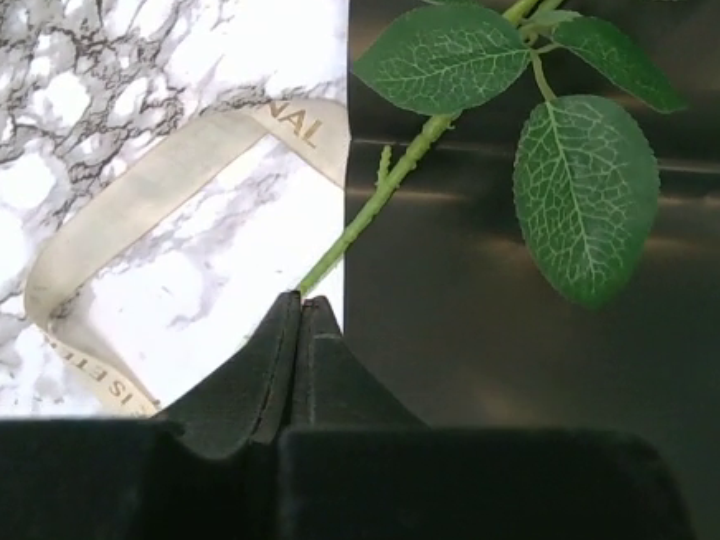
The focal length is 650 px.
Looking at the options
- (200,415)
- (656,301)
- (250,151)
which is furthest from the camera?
(250,151)

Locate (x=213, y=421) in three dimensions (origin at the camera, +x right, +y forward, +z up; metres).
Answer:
(-0.018, 0.079, -0.018)

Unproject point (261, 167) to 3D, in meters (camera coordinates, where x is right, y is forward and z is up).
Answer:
(-0.039, 0.253, 0.041)

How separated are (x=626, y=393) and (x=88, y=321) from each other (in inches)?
8.97

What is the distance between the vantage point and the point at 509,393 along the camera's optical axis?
251mm

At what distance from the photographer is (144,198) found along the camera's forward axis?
26.8 cm

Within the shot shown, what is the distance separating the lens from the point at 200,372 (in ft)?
0.93

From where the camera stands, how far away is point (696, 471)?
9.46 inches

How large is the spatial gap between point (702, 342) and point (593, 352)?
0.117ft

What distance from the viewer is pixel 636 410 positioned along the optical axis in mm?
240

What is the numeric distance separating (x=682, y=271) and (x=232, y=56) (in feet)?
0.59

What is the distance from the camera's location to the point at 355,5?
22.8cm

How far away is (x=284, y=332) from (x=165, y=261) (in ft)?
0.56

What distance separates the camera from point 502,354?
247mm

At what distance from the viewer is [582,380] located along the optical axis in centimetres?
24.2

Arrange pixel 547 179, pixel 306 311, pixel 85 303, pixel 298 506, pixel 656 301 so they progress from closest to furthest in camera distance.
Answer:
1. pixel 298 506
2. pixel 306 311
3. pixel 547 179
4. pixel 656 301
5. pixel 85 303

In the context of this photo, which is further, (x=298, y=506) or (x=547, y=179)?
(x=547, y=179)

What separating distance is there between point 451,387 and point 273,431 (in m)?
0.19

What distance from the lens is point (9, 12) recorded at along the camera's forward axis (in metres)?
0.26

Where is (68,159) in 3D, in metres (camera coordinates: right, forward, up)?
(-0.128, 0.275, 0.048)

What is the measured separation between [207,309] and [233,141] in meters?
0.07

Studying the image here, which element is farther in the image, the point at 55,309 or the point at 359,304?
the point at 55,309
